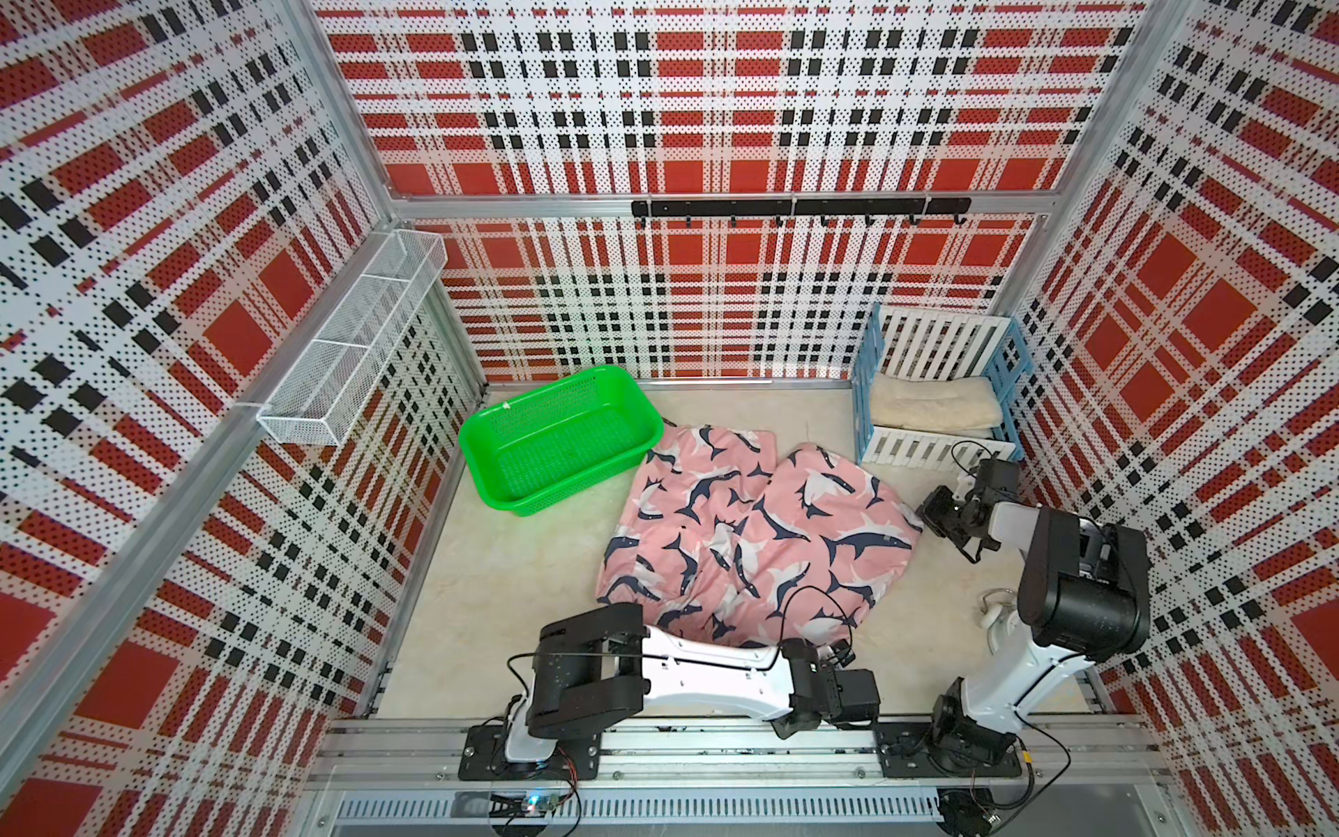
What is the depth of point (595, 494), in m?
1.039
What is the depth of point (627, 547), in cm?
95.7
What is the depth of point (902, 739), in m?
0.750
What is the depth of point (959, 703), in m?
0.659
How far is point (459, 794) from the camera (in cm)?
72.4
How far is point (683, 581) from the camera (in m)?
0.908
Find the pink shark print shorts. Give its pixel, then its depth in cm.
(712, 531), 96.7 cm
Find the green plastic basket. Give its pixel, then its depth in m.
(539, 450), 1.110 m
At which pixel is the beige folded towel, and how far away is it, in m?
(897, 401), 1.142 m
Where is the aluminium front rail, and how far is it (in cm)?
(635, 753), 75.9 cm
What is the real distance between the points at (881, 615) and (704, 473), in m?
0.425
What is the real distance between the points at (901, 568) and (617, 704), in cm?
63.9
